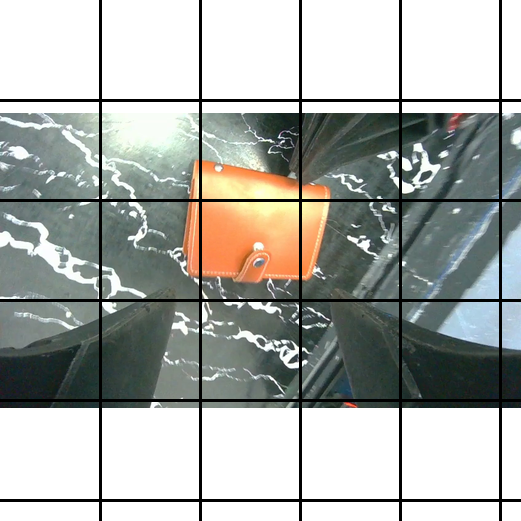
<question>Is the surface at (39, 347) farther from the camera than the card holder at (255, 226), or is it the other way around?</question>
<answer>card holder at (255, 226)</answer>
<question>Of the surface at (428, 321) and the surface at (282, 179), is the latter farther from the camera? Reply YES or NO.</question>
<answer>NO.</answer>
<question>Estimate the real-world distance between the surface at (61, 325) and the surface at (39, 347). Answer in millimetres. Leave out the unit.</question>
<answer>162</answer>
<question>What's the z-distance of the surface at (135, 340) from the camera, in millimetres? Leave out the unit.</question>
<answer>101</answer>
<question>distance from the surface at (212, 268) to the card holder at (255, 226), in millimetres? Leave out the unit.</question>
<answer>45</answer>
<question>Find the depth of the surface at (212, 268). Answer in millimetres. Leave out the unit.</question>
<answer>200</answer>
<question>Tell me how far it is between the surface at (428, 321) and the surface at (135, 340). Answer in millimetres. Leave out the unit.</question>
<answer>341</answer>
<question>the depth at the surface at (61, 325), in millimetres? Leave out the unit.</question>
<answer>198</answer>
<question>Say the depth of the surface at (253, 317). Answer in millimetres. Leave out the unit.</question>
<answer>245</answer>
